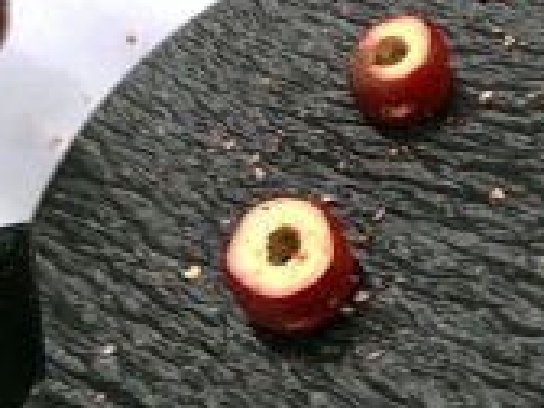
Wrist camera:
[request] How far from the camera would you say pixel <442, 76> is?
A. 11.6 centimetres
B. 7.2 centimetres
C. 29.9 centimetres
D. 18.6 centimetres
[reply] D.
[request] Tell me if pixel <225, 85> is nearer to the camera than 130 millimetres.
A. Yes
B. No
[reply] B.
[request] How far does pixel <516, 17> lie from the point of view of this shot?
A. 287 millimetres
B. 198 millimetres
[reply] B.
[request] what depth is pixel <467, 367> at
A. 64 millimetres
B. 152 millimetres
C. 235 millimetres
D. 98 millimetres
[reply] B.
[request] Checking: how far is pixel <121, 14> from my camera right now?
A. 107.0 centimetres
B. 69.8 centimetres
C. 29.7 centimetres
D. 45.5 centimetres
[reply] C.
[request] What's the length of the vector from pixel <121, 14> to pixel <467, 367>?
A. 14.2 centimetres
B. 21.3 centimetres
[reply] B.
